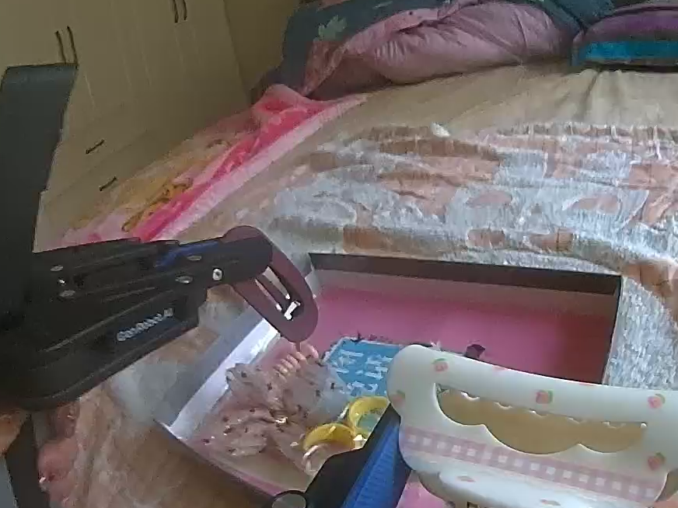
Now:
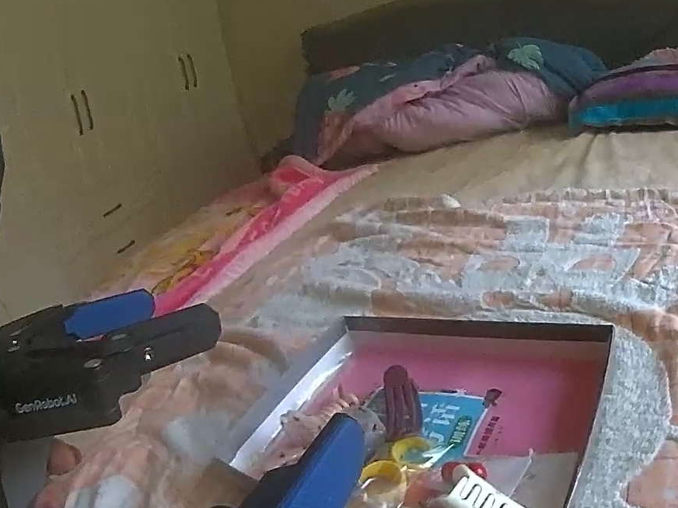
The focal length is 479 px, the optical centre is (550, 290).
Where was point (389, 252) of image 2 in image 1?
[369, 183]
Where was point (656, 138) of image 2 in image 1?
[665, 80]
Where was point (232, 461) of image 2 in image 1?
[173, 423]
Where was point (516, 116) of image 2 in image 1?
[516, 50]
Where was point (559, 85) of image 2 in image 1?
[564, 20]
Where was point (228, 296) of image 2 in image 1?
[197, 230]
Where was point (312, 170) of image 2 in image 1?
[296, 99]
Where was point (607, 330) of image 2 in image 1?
[614, 281]
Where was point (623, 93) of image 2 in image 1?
[632, 31]
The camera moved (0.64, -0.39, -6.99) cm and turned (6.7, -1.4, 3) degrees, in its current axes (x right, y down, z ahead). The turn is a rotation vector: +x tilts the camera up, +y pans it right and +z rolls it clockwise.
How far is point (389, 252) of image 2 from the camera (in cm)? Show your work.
Match in image 1: (369, 183)
Lens distortion: too large to triangulate
Estimated depth ≈ 71.6 cm
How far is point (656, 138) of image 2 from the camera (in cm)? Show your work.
Match in image 1: (665, 80)
Lens distortion: too large to triangulate
Estimated depth ≈ 110.3 cm
